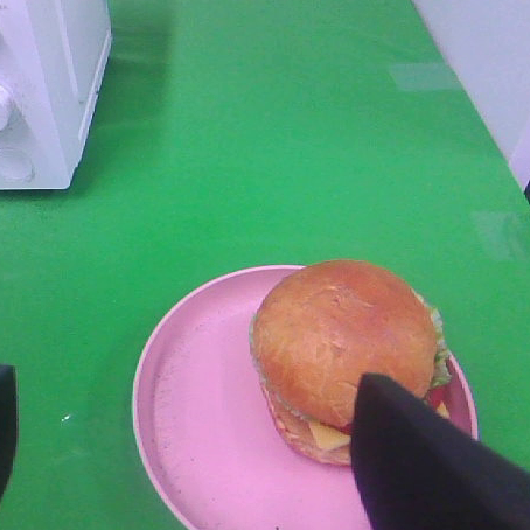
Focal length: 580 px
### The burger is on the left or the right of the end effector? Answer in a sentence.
The lateral correction needed for the burger is to the right.

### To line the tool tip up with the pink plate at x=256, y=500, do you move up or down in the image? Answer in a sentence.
In image space, the end effector points at the pink plate after moving down.

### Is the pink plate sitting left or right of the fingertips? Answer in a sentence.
Compared with the jaws, the pink plate is off to the right.

